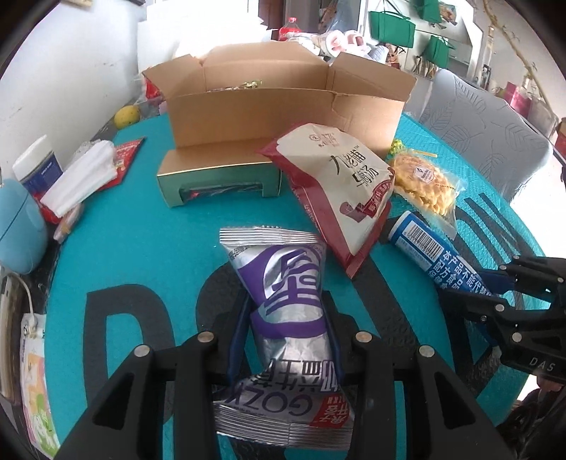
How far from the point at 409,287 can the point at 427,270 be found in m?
0.018

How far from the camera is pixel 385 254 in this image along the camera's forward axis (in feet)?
0.500

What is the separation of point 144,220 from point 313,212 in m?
0.144

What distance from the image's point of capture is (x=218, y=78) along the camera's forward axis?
0.291 meters

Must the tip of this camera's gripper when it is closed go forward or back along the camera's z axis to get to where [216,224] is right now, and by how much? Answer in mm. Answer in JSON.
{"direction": "forward", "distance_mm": 33}

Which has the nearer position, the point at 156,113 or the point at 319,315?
the point at 319,315

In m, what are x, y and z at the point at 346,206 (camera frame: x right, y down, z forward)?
(0.040, -0.021, 0.130)

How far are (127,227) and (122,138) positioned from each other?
0.837 ft

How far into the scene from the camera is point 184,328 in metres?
0.112

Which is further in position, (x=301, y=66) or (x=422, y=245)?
(x=301, y=66)

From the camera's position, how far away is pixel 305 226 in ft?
0.544

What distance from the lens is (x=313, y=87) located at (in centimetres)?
33.7

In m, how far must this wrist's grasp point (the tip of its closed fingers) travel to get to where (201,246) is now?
0.068

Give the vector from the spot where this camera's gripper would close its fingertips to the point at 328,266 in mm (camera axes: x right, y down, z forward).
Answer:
(31, -16, 14)

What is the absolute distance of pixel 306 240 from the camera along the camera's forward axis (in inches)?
4.55

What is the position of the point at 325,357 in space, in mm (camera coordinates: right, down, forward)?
(17, 45, 73)

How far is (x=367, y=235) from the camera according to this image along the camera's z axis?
130 mm

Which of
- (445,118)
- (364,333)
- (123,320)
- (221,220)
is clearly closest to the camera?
(364,333)

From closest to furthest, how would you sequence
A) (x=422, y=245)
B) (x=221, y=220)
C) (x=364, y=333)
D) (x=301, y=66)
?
(x=364, y=333)
(x=422, y=245)
(x=221, y=220)
(x=301, y=66)

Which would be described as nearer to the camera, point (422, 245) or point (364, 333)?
point (364, 333)

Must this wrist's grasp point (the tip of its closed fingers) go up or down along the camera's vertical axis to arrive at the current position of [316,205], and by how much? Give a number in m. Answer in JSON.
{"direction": "up", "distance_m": 0.056}

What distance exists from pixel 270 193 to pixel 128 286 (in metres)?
0.136

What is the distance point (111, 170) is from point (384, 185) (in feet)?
0.930

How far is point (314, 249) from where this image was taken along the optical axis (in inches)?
4.35

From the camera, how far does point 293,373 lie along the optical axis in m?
0.068

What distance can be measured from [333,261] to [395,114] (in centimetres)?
17.0

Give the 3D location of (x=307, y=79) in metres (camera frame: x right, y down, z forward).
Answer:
(0.048, -0.297, 0.323)
